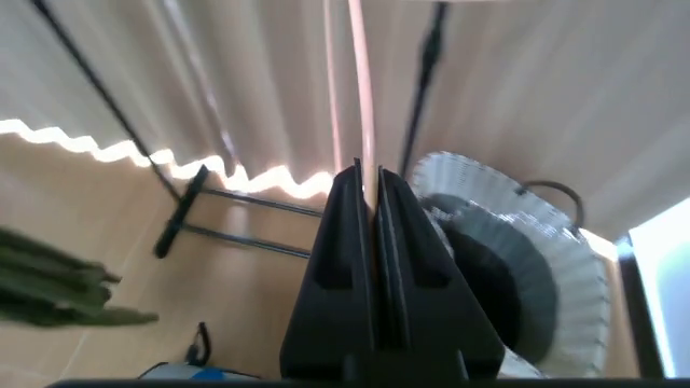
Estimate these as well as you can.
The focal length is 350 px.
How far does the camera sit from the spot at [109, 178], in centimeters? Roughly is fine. 128 cm.
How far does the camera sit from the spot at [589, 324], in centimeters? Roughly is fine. 65 cm.
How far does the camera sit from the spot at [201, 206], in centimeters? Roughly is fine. 123 cm.
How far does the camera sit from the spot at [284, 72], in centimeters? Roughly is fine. 80 cm.
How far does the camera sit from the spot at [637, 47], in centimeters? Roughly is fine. 70 cm.
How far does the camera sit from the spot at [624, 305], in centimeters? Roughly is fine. 109 cm.
